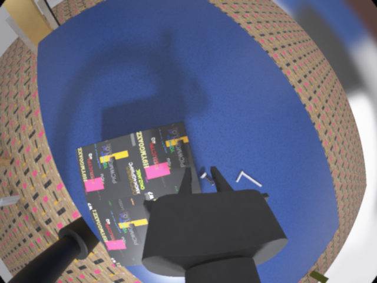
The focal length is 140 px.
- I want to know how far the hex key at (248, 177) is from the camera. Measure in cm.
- 29 centimeters.
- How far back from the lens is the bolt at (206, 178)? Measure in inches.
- 11 inches.
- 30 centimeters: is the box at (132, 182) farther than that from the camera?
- Nope.
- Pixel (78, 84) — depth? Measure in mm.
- 264 millimeters.
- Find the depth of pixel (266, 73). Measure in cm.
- 35 centimeters.
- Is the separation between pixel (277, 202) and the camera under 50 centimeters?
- Yep.
